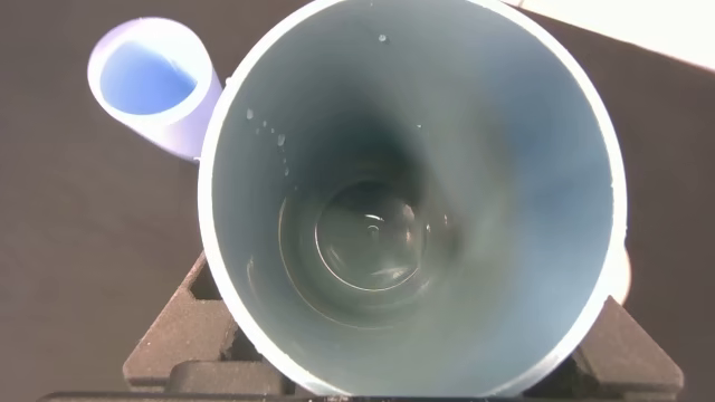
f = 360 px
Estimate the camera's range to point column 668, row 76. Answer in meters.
0.396

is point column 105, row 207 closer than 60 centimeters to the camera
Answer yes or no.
yes

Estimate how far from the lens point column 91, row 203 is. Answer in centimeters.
32.4

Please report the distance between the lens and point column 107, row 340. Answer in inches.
11.5

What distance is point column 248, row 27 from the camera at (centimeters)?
38.3

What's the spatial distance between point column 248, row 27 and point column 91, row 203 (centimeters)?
23.3

